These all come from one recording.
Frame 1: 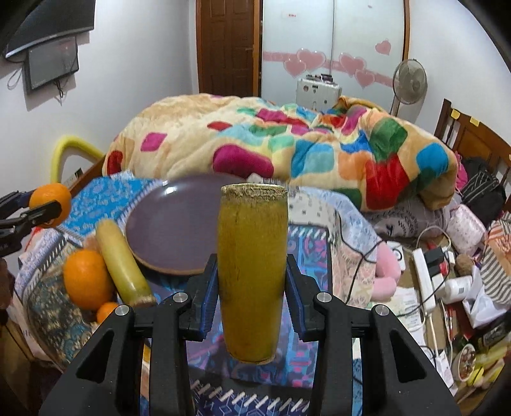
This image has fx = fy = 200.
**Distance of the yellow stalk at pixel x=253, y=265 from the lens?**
Approx. 0.089 m.

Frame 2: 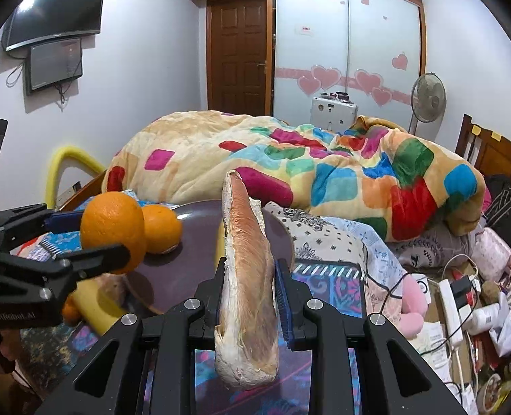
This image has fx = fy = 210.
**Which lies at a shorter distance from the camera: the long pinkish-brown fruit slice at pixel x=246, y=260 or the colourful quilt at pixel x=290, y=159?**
The long pinkish-brown fruit slice.

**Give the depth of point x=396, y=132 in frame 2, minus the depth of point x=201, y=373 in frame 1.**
0.442 m.

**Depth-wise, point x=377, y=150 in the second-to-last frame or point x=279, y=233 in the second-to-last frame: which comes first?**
Point x=279, y=233 in the second-to-last frame.

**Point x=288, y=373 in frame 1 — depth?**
Approx. 0.127 m.

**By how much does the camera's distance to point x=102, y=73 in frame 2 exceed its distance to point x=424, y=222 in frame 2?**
Approx. 0.571 m.

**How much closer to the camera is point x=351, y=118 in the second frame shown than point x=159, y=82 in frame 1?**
0.234 m.

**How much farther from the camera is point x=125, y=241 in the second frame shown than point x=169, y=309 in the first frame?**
0.055 m.

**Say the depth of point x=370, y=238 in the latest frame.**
Approx. 0.397 m.

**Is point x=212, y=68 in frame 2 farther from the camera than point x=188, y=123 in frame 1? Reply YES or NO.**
YES.

